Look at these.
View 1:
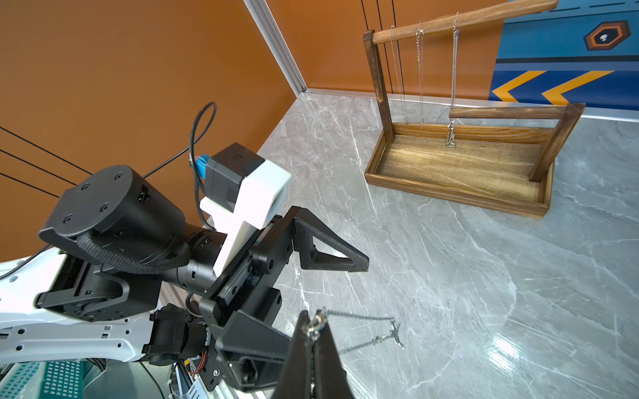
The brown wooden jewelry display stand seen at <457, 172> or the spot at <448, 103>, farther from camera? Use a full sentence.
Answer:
Of the brown wooden jewelry display stand seen at <457, 172> and the spot at <448, 103>, the one farther from the camera is the spot at <448, 103>.
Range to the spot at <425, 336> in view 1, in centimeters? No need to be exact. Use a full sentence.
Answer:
The camera's distance to the spot at <425, 336> in view 1 comes out to 36 centimetres.
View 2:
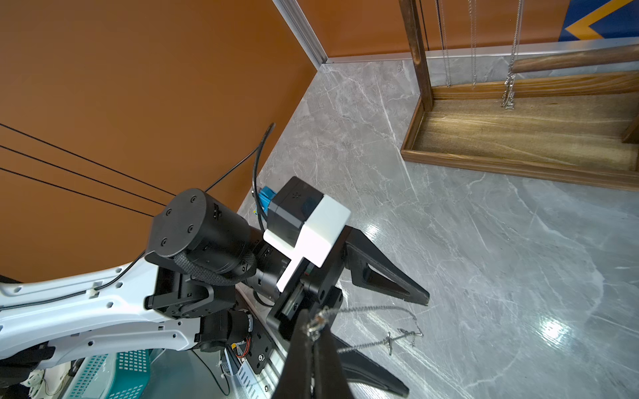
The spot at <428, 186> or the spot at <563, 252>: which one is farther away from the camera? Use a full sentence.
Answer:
Looking at the spot at <428, 186> and the spot at <563, 252>, the one further back is the spot at <428, 186>.
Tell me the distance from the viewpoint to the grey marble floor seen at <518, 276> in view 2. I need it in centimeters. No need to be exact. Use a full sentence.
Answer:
The grey marble floor seen at <518, 276> in view 2 appears at a camera distance of 32 centimetres.
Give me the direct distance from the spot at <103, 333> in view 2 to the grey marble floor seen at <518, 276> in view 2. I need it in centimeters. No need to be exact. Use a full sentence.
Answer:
The estimated distance from the grey marble floor seen at <518, 276> in view 2 to the spot at <103, 333> in view 2 is 60 centimetres.
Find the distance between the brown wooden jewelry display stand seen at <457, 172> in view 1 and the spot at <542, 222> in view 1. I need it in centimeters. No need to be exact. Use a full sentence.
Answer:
The 3D distance between the brown wooden jewelry display stand seen at <457, 172> in view 1 and the spot at <542, 222> in view 1 comes to 15 centimetres.
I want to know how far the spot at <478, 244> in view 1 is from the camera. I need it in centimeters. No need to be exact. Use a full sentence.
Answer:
The camera is separated from the spot at <478, 244> in view 1 by 39 centimetres.
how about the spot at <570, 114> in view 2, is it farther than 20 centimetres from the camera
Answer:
yep
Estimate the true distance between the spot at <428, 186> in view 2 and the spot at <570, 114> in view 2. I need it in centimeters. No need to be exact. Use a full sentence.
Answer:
The real-world distance between the spot at <428, 186> in view 2 and the spot at <570, 114> in view 2 is approximately 23 centimetres.
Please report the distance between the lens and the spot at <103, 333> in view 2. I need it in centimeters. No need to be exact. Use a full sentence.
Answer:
From where the picture was taken, the spot at <103, 333> in view 2 is about 32 centimetres away.
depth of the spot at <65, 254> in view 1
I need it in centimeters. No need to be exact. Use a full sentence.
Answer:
The spot at <65, 254> in view 1 has a depth from the camera of 21 centimetres.
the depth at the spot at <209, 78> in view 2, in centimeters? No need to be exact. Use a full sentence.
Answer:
From the lens, the spot at <209, 78> in view 2 is about 61 centimetres away.
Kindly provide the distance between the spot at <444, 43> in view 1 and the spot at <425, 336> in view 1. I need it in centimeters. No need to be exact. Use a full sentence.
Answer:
The real-world distance between the spot at <444, 43> in view 1 and the spot at <425, 336> in view 1 is approximately 55 centimetres.
